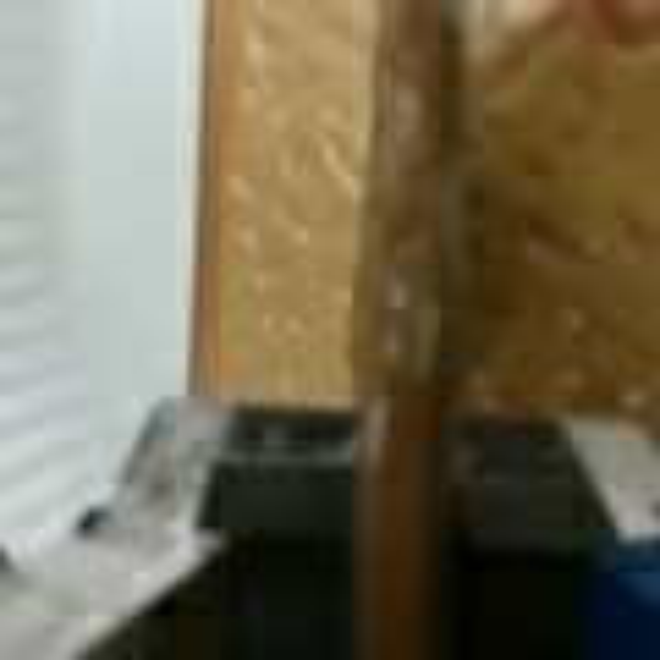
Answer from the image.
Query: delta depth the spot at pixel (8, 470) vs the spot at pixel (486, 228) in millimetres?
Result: 71
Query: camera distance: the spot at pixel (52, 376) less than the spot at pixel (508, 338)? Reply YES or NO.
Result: NO.
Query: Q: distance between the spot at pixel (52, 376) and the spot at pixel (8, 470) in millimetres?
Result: 21
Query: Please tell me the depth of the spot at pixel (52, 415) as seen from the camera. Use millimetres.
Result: 163
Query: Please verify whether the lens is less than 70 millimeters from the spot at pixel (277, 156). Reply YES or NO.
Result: NO.
